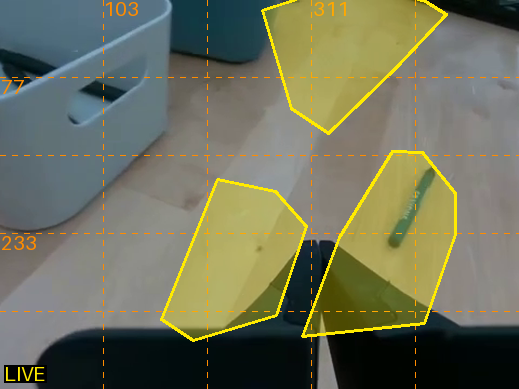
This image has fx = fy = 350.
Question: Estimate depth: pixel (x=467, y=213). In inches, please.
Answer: 8.8 inches.

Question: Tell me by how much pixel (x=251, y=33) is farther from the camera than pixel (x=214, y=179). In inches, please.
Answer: Roughly 3.2 inches.

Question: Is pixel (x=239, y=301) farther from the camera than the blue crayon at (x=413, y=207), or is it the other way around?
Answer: The blue crayon at (x=413, y=207), it's more distant.

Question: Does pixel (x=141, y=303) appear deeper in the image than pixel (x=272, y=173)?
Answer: No

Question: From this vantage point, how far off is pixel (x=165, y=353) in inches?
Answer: It's about 1.4 inches away.

